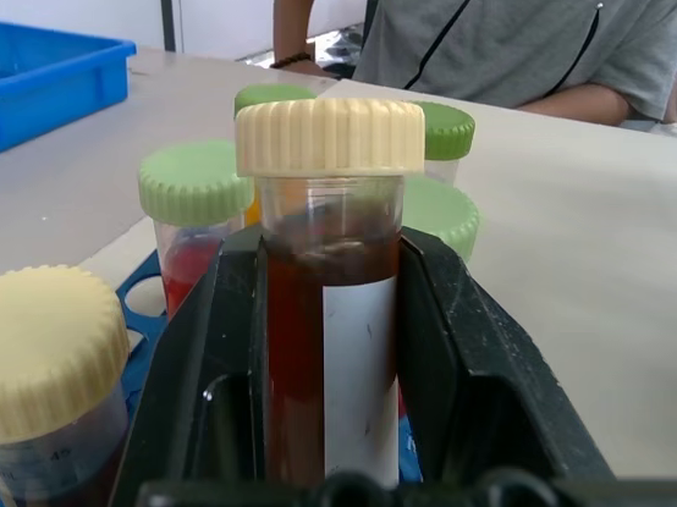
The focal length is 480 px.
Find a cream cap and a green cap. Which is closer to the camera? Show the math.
Cream cap: at (18, 356), depth: about 8.6 cm
Green cap: at (192, 187), depth: about 13.4 cm
Depths: 8.6 < 13.4
Closer: cream cap
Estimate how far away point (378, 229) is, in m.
0.08
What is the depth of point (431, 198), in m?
0.13
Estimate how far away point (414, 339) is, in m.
0.07
